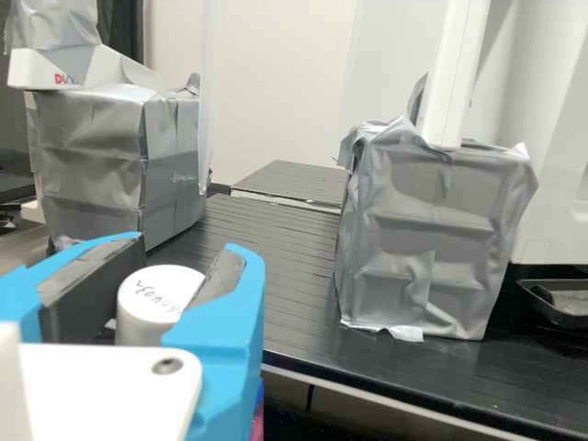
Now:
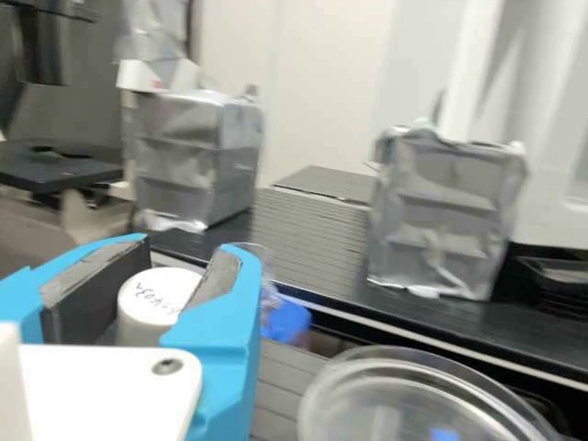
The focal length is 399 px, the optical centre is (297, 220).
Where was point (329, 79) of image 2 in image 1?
[294, 64]
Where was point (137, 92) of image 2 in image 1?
[32, 90]
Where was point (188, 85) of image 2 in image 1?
[109, 79]
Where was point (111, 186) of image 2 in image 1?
[22, 206]
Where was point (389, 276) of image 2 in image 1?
[363, 315]
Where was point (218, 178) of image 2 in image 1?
[147, 196]
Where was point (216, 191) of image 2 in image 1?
[146, 212]
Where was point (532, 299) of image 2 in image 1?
[536, 332]
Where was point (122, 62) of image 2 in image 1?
[13, 51]
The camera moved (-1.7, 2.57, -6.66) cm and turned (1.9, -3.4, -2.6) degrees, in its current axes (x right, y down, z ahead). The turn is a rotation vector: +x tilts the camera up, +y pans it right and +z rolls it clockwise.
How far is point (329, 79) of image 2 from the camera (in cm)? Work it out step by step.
Match in image 1: (294, 64)
Lens distortion: small
Without the rotation = (294, 64) rotated by (-1.9, 3.4, 2.6) degrees = (324, 79)
Disparity in x = 324 - 329 = -5 px, too small to triangulate
Depth: about 108.9 cm
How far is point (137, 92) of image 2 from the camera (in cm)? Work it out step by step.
Match in image 1: (32, 90)
Lens distortion: small
Without the rotation = (32, 90) rotated by (-1.9, 3.4, 2.6) degrees = (73, 98)
Disparity in x = 73 - 137 = -64 px
Pixels from centre = 73 - 297 = -224 px
Depth = (focal length * move right - pixels from centre * move ahead) / disparity = (399 * (-1.7) - (-224) * (-6.66)) / (-64) = (-678.3 - 1491.84) / (-64) = -2170.14 / (-64) = 33.9 cm
